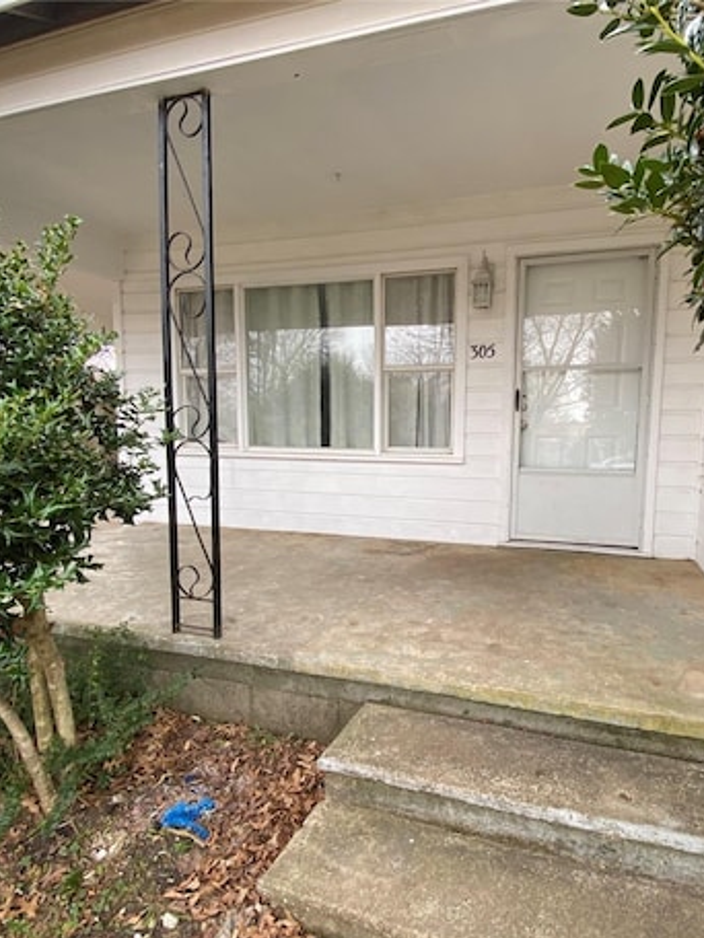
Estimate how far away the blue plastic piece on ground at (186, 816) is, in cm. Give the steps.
Edges: (157, 819), (208, 818)
Actual span ≈ 16.3 cm
Span in pixels = √((208 - 157)² + (819 - 818)²) = 51 px
Focal length ≈ 540 px
Depth = focal length · actual span / span in pixels = 540 · 16.3 / 51 = 172.6 cm
